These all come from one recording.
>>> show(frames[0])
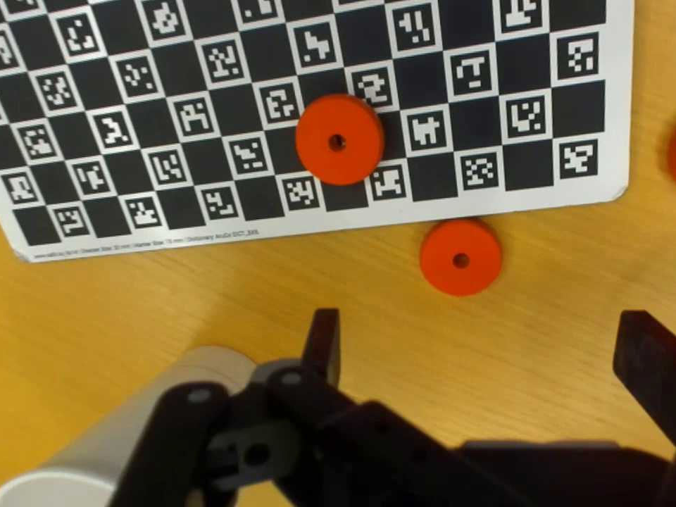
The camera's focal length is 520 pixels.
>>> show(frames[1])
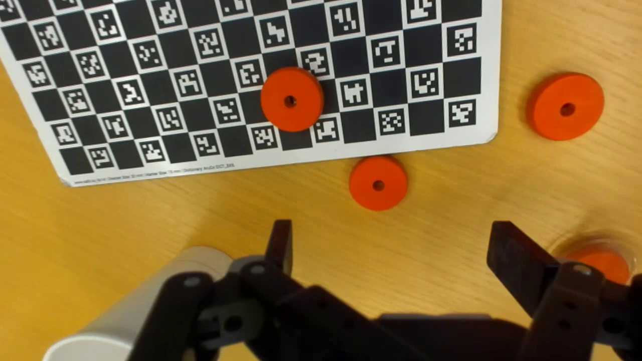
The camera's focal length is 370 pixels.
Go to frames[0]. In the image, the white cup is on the left.
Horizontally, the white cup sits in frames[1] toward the left.
